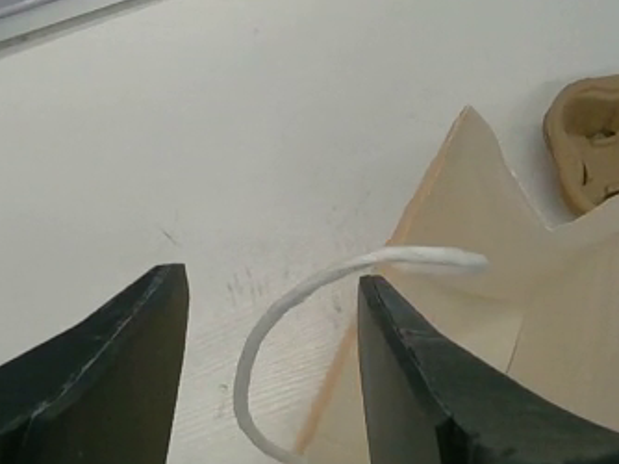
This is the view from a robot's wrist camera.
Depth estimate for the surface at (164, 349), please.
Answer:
13.1 cm.
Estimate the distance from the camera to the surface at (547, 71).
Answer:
56.4 cm.
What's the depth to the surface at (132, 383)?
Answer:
10.6 cm.
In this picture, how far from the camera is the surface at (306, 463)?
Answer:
49.1 cm.
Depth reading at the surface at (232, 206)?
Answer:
54.0 cm.
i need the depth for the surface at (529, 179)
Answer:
54.3 cm.
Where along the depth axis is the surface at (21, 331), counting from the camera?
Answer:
51.9 cm.
